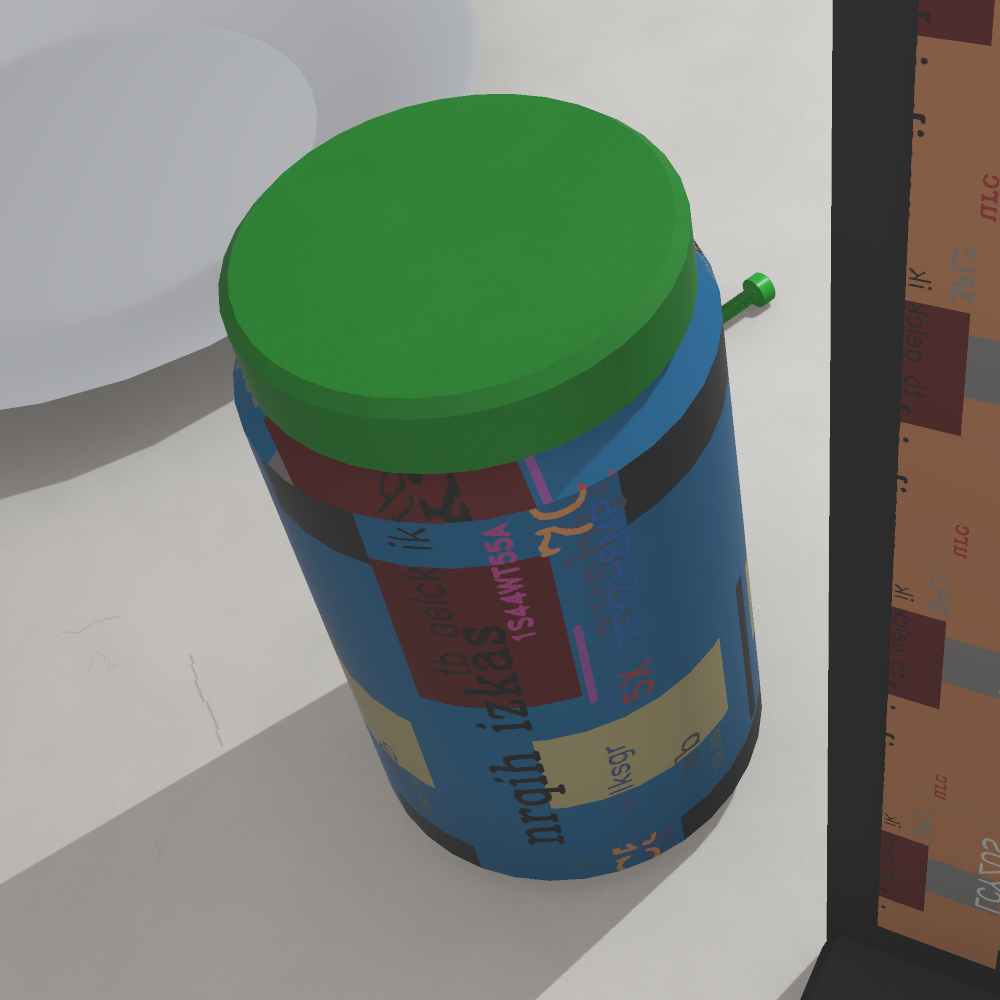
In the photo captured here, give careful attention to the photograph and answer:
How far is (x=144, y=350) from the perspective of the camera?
1.355ft

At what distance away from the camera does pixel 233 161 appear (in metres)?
0.482

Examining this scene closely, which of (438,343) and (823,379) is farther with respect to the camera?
(823,379)

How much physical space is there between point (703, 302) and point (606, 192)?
22 mm

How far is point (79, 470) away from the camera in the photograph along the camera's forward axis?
16.44 inches

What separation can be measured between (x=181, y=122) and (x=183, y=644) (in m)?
0.189

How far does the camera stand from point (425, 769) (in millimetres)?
300

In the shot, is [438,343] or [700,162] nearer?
[438,343]

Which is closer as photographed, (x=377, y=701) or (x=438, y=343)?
(x=438, y=343)

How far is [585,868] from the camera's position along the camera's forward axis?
0.313 meters

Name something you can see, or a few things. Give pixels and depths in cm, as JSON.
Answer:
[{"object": "jar", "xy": [508, 472], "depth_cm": 23.8}]

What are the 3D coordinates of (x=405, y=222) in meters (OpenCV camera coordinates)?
(-0.014, -0.041, 0.253)

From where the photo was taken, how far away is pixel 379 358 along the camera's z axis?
23.5 centimetres

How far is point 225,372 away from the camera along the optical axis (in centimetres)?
43.2

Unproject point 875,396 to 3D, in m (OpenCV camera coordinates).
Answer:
(0.045, -0.012, 0.207)

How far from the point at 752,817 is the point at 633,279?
0.426 feet

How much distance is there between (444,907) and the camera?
32.3cm

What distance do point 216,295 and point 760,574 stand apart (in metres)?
0.160
